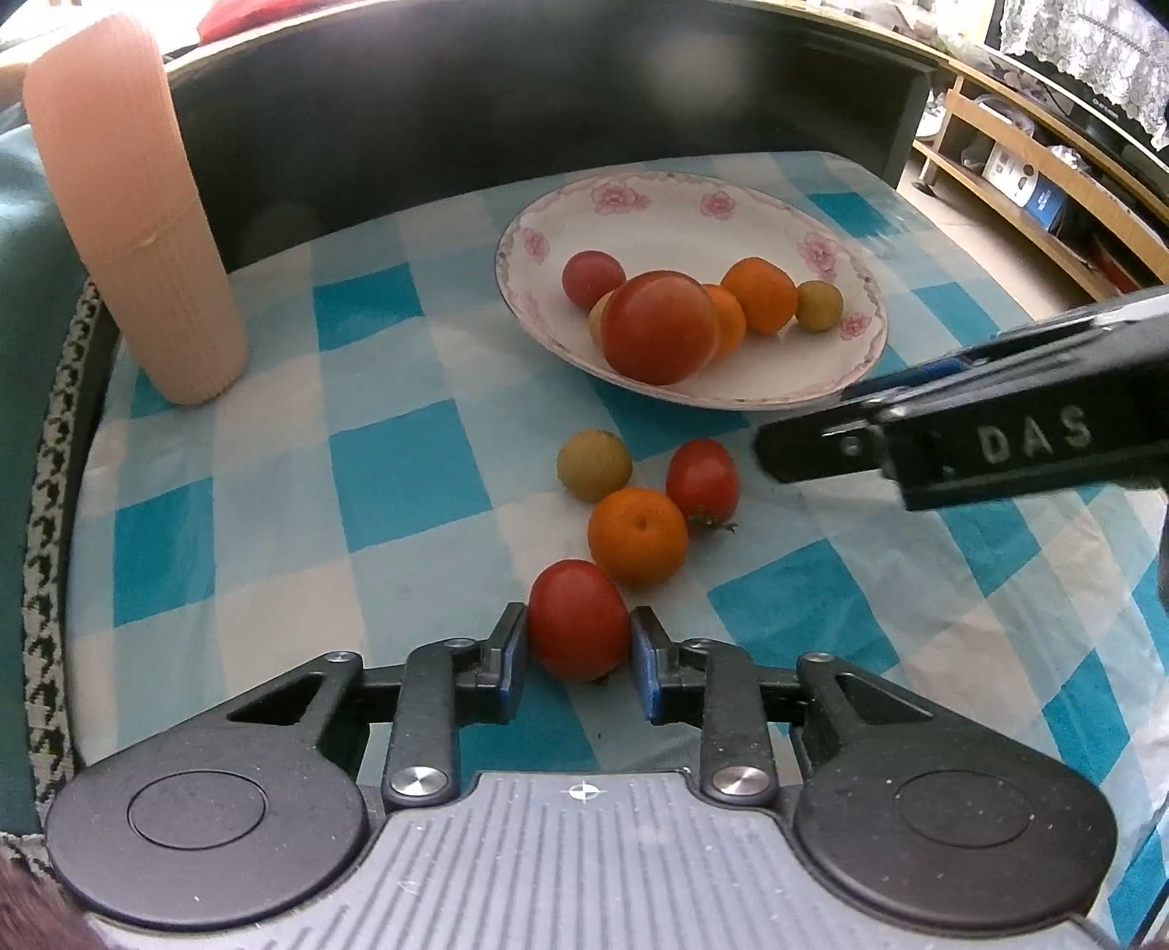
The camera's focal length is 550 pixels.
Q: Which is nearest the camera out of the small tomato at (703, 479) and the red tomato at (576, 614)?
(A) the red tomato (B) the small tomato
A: (A) the red tomato
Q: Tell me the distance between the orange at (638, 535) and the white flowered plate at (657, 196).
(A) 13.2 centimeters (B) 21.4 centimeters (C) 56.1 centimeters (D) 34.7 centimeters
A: (B) 21.4 centimeters
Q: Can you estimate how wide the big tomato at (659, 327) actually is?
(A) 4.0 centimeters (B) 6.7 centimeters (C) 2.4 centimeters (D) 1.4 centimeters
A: (A) 4.0 centimeters
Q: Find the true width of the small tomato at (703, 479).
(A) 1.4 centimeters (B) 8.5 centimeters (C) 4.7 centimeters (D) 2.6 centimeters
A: (D) 2.6 centimeters
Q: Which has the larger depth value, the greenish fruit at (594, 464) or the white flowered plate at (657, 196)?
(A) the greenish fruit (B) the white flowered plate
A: (B) the white flowered plate
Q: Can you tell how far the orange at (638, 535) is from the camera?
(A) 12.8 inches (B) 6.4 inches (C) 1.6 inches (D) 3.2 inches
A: (B) 6.4 inches
